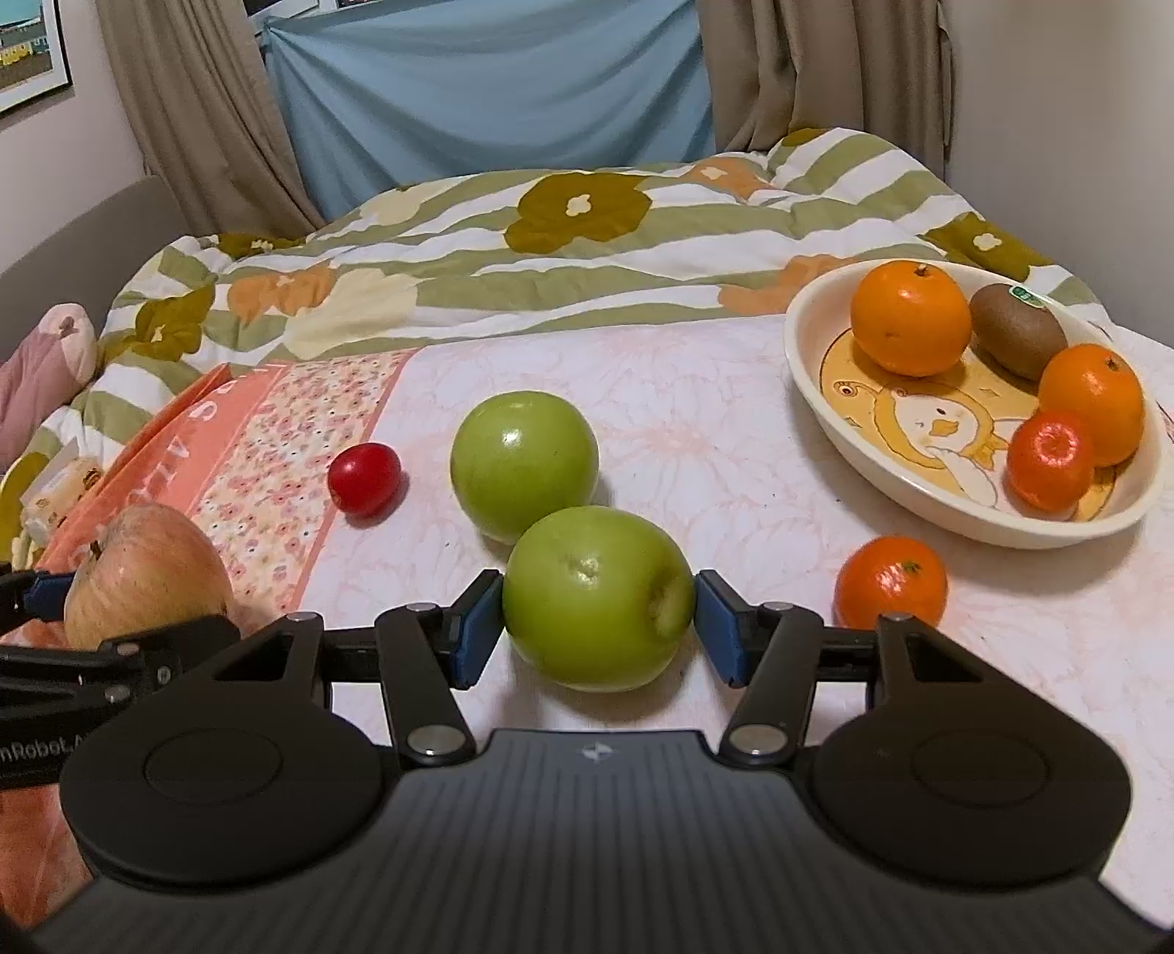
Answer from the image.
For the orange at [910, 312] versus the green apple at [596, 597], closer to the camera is the green apple.
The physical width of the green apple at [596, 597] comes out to 45 mm.
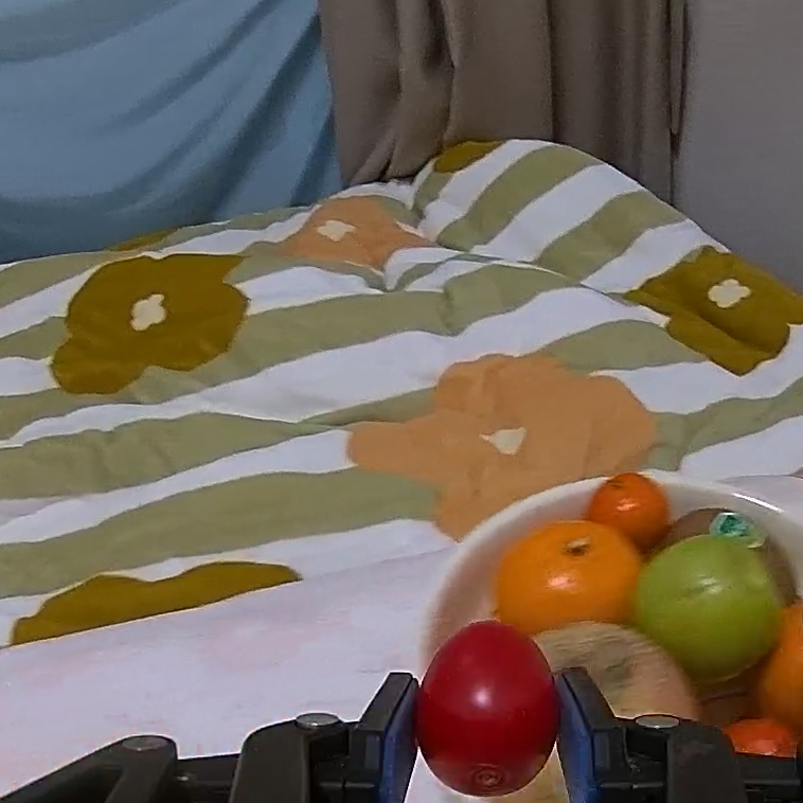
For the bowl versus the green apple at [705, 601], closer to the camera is the green apple.
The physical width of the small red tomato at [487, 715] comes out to 27 mm.
